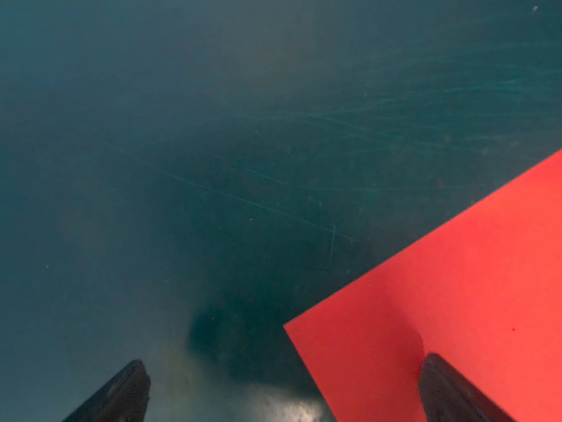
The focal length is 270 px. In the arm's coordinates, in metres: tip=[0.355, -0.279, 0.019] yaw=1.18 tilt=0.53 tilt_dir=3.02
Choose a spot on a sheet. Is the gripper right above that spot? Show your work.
Sheet: pixel (530, 260)
Spot straight below the gripper: (284, 346)
Offset right in the image ≈ 0.083 m
Offset up in the image ≈ 0.032 m
Image right, in the arm's axes = (cos(yaw), sin(yaw)) = (cos(1.18), sin(1.18)) = (0.381, 0.925)
Image up, in the arm's axes = (-sin(yaw), cos(yaw)) = (-0.925, 0.381)
Move = offset right * image right + offset up * image up = 0.083 * (0.381, 0.925) + 0.032 * (-0.925, 0.381) = (0.002, 0.089) m
New position = tip + move = (0.355, -0.279) + (0.002, 0.089) = (0.357, -0.190) m
Length of the move = sqrt(0.002^2 + 0.089^2) = 0.089 m
Lined up (within 0.02 m)? 0.089 >= 0.02, so no
